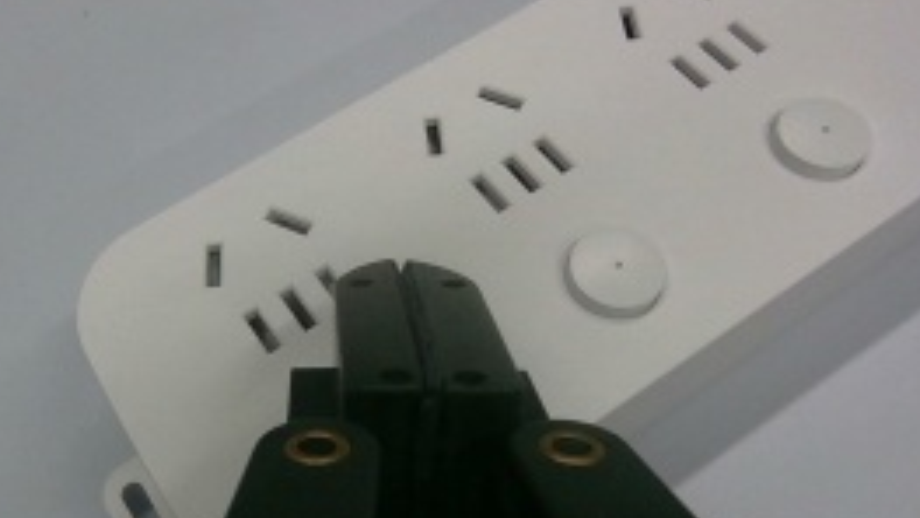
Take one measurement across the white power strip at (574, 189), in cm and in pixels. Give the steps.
Real size ≈ 6.9 cm
Edge pixels: (488, 33), (685, 389)
Size in the image = √((685 − 488)² + (389 − 33)²) = 407 px
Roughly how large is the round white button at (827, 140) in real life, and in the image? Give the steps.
Real size ≈ 1.5 cm
Edge pixels: (771, 140), (869, 140)
Size in the image = 869 − 771 = 98 px
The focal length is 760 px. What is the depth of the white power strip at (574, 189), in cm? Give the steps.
Depth = focal length × real size / size in the image = 760 × 6.9 / 407 = 12.9 cm
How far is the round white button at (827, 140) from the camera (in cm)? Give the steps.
Depth = focal length × real size / size in the image = 760 × 1.5 / 98 = 11.6 cm
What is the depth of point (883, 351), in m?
0.140
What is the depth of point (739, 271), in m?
0.112
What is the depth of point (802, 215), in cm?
11.6
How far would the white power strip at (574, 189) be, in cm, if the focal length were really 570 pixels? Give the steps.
Depth = focal length × real size / size in the image = 570 × 6.9 / 407 = 9.7 cm
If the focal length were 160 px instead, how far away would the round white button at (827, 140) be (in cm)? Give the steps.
Depth = focal length × real size / size in the image = 160 × 1.5 / 98 = 2.4 cm
